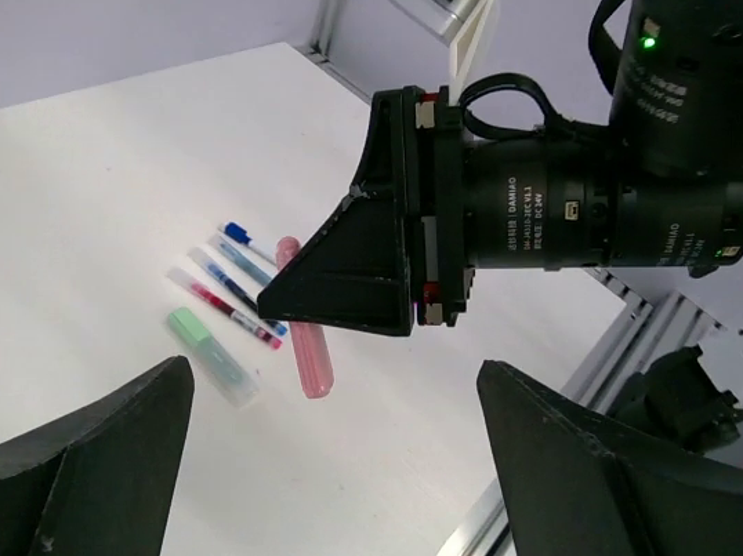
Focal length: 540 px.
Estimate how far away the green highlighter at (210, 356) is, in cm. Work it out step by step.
True size ≈ 11.2 cm
Endpoints: (172, 313), (249, 400)
Size in pixels = sqrt((249 - 172)^2 + (400 - 313)^2) = 116 px
Depth = focal length * true size / size in pixels = 540 * 11.2 / 116 = 52.1 cm
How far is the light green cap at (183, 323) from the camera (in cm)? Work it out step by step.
True size ≈ 4.3 cm
Endpoints: (172, 311), (202, 342)
Size in pixels = sqrt((202 - 172)^2 + (342 - 311)^2) = 43 px
Depth = focal length * true size / size in pixels = 540 * 4.3 / 43 = 54.0 cm
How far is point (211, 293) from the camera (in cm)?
55.6
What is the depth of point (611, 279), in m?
0.796
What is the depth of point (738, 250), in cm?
20.2
